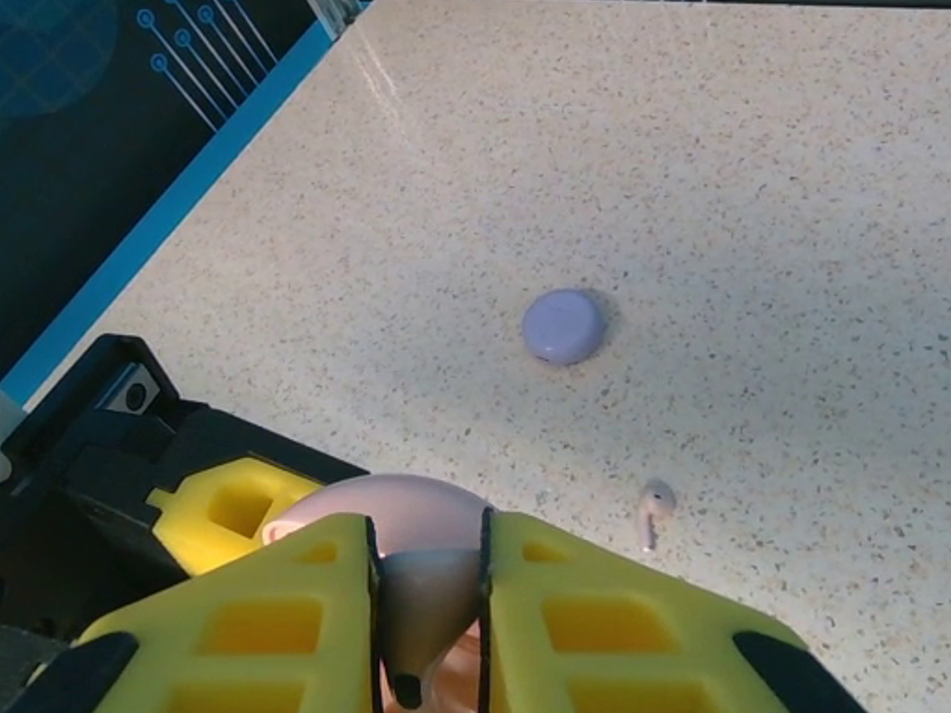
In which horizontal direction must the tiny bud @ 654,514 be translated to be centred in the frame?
left
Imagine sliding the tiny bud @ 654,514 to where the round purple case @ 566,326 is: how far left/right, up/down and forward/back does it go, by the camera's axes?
left: 1.2 inches, then up: 3.6 inches, then forward: 2.8 inches
